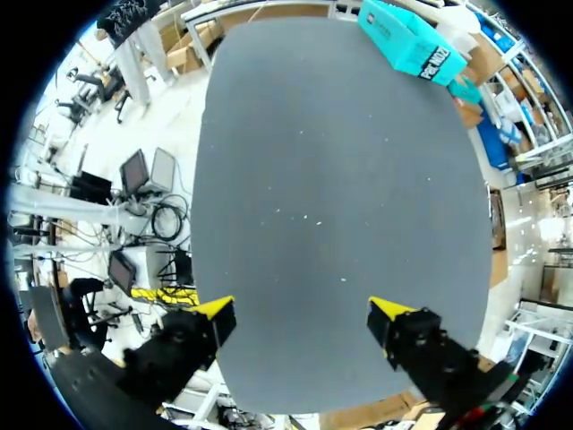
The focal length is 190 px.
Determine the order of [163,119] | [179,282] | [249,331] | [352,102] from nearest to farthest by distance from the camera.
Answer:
[249,331], [352,102], [179,282], [163,119]

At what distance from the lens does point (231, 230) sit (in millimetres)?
286

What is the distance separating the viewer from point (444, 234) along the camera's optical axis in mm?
293

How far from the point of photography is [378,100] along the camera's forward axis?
310 mm

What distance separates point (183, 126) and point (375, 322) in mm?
1480

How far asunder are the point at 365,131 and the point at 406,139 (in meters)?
0.092

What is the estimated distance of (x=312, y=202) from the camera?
0.291 meters

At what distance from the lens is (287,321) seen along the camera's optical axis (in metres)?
0.278

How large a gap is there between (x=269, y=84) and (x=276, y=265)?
0.363 m

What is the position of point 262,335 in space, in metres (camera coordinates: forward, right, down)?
(0.275, -0.060, 0.179)

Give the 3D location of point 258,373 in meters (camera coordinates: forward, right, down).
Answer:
(0.269, -0.075, 0.270)

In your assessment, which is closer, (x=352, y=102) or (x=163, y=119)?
(x=352, y=102)

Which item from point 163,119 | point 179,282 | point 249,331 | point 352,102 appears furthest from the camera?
point 163,119

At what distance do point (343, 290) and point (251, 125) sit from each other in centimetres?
32.9

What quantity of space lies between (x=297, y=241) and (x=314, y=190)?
85 millimetres

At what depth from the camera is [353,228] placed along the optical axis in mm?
290

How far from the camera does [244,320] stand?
0.277m

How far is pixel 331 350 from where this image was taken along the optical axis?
0.276 meters

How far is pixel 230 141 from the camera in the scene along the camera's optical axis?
0.975ft

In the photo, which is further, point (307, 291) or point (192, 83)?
point (192, 83)

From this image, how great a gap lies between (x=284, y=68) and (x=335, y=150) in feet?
0.829

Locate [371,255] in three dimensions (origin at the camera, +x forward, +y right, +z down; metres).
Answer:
(0.288, 0.118, 0.044)
